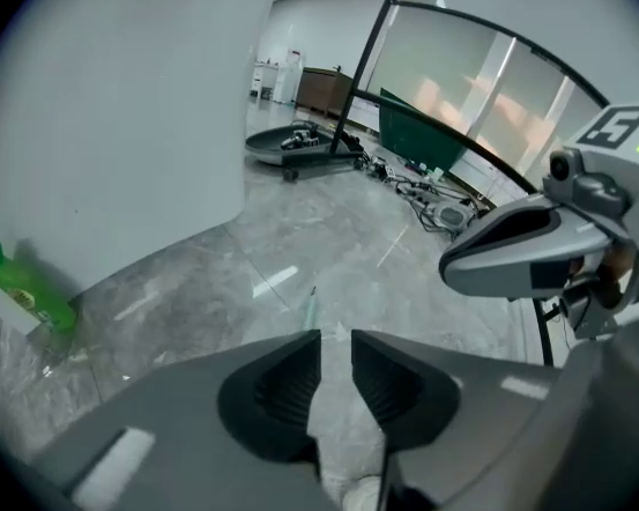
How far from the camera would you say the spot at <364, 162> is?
96.3 centimeters, roughly.

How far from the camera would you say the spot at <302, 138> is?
76.2 centimeters, roughly.

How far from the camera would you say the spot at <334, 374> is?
27.0 centimeters, roughly.

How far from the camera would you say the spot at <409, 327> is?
35.8 centimeters, roughly.

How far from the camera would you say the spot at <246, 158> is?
71.4 centimeters, roughly.

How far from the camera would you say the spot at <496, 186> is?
145.0 centimeters, roughly.

